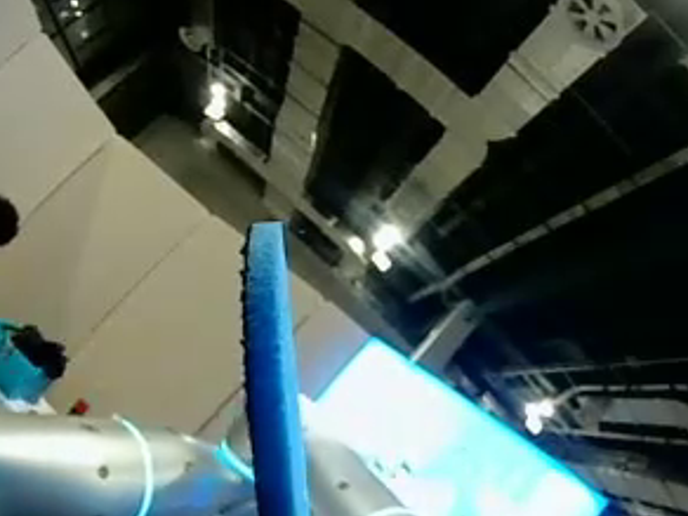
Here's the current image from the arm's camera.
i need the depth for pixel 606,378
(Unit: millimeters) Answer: 5618
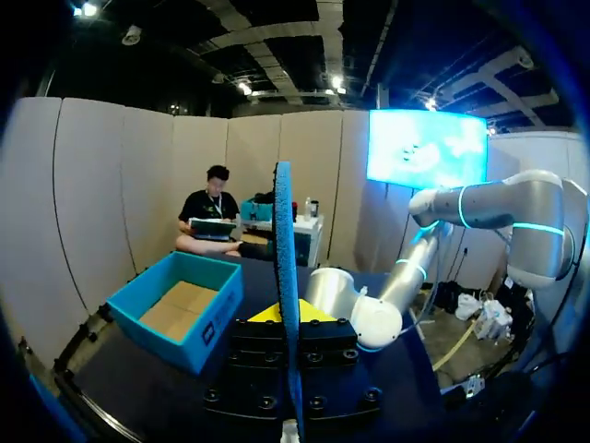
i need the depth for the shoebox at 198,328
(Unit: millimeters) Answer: 365
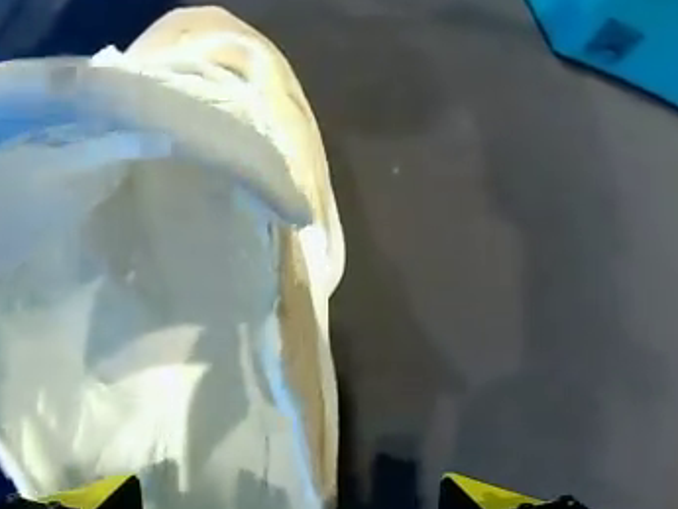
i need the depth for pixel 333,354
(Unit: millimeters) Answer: 183
